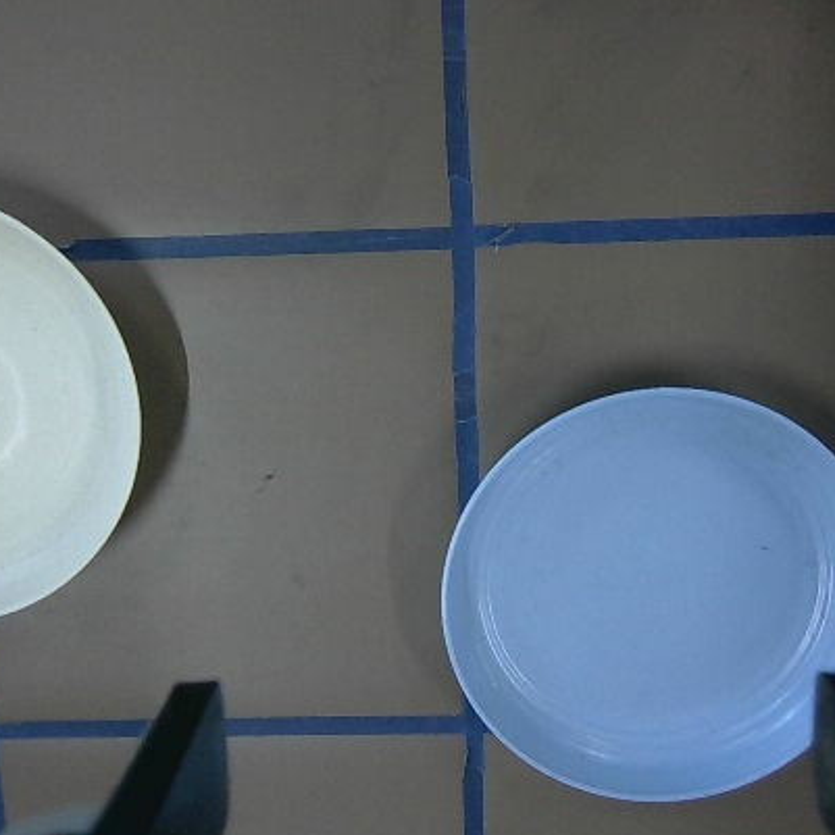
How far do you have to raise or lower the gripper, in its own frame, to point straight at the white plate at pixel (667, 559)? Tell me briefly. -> Move 7.4cm down.
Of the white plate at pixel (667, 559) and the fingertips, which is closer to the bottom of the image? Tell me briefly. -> The fingertips are nearer the bottom of the image than the white plate at pixel (667, 559).
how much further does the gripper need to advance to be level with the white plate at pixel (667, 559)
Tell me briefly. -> That'd be 29.2cm.
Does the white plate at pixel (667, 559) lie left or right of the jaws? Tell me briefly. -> Right, that's it.
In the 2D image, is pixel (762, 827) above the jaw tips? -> No.
